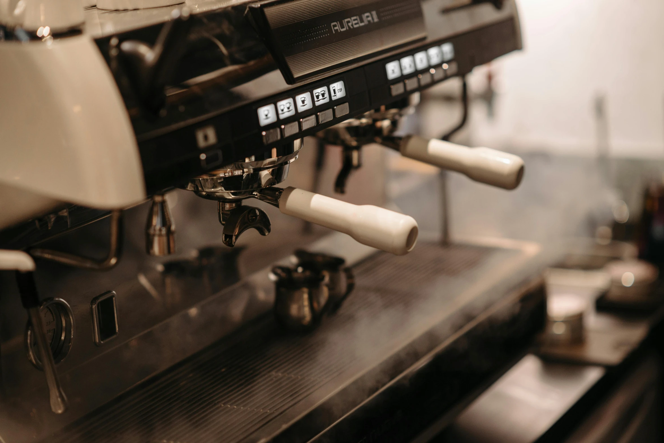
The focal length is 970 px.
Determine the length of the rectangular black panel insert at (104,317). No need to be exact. 6 centimetres
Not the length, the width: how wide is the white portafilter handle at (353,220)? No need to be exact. 3 centimetres
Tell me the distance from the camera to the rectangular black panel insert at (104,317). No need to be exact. 105 centimetres
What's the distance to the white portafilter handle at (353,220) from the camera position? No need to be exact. 90 centimetres
